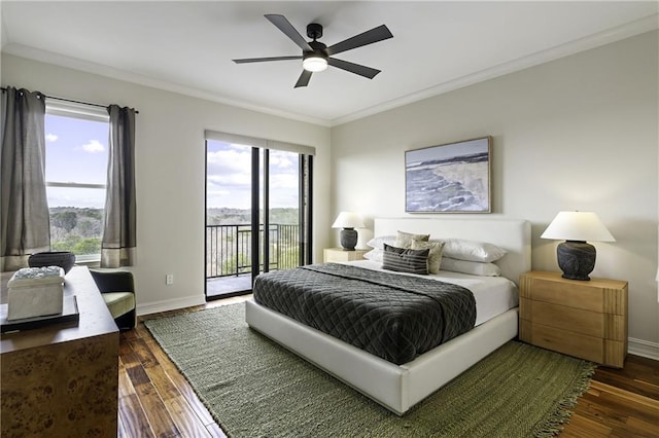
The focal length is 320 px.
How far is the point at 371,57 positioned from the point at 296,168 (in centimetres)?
243

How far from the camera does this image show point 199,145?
416cm

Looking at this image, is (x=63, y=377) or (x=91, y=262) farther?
(x=91, y=262)

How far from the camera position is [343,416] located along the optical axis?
188 cm

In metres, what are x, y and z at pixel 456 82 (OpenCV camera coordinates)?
(1.51, -1.62, 3.79)

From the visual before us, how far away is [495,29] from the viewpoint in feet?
8.96

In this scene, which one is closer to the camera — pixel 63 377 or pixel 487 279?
pixel 63 377

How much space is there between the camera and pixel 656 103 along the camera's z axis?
262cm

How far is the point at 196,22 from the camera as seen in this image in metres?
2.62

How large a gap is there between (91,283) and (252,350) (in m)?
1.35

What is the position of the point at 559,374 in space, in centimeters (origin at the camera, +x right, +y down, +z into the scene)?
(170, 116, 237)

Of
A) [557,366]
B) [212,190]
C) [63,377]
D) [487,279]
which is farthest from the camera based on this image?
[212,190]

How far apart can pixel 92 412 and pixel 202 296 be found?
10.9 feet

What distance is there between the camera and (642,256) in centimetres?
267

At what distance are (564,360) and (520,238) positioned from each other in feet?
3.68

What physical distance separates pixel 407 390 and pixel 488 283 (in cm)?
146

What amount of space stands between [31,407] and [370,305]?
1.64 metres

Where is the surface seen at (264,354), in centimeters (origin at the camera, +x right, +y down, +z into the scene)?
(-55, 113, 268)

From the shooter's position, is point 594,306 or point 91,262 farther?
point 91,262

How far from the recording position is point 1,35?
2723 millimetres

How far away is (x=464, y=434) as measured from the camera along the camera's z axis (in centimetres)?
173

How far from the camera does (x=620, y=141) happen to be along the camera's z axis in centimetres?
278

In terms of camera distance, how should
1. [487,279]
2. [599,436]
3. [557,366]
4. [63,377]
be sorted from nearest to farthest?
[63,377] → [599,436] → [557,366] → [487,279]
